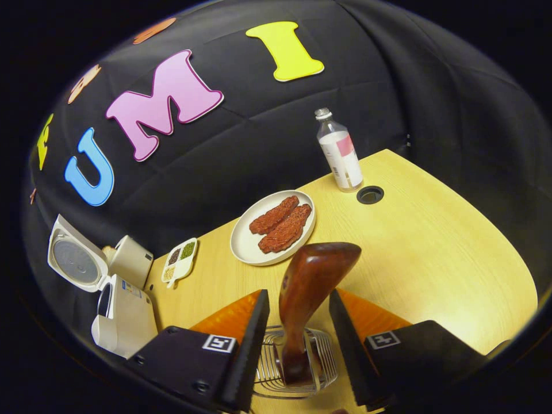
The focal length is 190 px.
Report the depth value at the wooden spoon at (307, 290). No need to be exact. Seen from the camera, the wooden spoon at (307, 290) lies at a depth of 7 cm.
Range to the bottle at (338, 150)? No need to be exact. The bottle at (338, 150) appears at a camera distance of 30 cm.
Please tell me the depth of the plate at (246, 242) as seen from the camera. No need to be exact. The range from the camera to the plate at (246, 242) is 38 cm.
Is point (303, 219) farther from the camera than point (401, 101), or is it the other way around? Comparing point (303, 219) with point (401, 101), the object at greater depth is point (401, 101).
